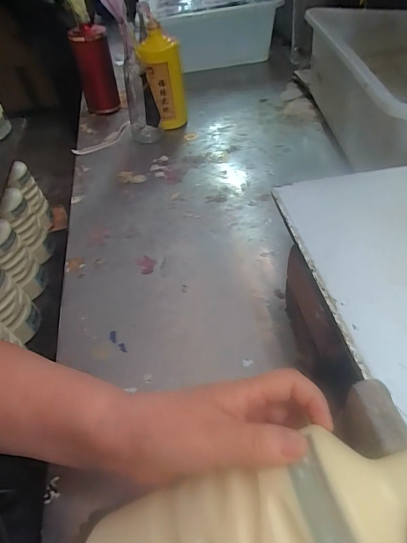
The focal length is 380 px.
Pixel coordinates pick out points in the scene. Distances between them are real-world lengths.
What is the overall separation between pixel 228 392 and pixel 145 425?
0.187 ft

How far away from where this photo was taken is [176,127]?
0.84 m

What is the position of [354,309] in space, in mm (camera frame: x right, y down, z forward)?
(131, 33, 333)

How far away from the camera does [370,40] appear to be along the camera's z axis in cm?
77.2

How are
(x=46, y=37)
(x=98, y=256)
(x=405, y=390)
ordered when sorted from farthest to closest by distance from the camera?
(x=46, y=37) > (x=98, y=256) > (x=405, y=390)

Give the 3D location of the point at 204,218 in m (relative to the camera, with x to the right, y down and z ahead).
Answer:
(0.002, -0.086, 0.628)

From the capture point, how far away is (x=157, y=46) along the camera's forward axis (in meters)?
0.71

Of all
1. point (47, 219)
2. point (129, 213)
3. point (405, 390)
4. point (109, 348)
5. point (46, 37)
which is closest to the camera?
point (405, 390)

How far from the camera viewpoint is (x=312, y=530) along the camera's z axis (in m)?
0.19

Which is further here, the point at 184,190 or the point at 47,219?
the point at 47,219

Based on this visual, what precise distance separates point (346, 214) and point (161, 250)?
0.28 metres

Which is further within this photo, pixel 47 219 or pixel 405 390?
pixel 47 219

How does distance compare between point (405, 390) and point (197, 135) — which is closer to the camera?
point (405, 390)

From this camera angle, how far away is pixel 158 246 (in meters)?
0.59

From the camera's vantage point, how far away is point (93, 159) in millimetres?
763

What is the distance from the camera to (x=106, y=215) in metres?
0.65

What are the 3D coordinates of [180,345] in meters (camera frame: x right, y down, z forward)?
(-0.028, 0.090, 0.466)

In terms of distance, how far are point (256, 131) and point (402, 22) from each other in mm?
340

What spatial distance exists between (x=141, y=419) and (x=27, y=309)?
2.053 ft

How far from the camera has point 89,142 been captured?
0.82 metres

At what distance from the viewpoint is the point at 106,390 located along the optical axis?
10.83 inches

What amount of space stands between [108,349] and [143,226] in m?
0.23

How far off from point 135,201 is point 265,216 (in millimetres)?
225
